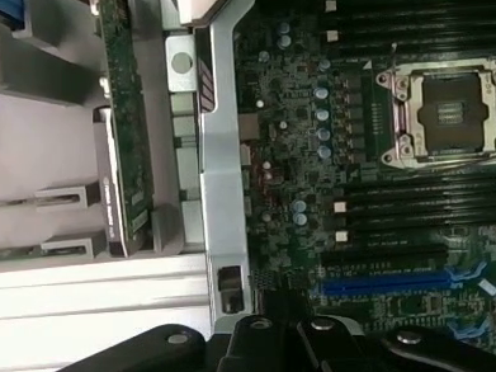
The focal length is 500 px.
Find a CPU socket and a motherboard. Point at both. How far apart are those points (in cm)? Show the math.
CPU socket: pixel (450, 107), depth ≈ 35.3 cm
Motherboard: pixel (445, 145), depth ≈ 35.4 cm
Offset in the image plane ≈ 2.7 cm
Depth offset = 35.4 - 35.3 = 0.1 cm
Distance = sqrt(offset in the image plane^2 + depth offset^2) = sqrt(2.7^2 + 0.1^2) = 2.7 cm
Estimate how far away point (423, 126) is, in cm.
35.3
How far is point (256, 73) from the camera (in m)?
0.355
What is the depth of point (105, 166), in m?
0.293
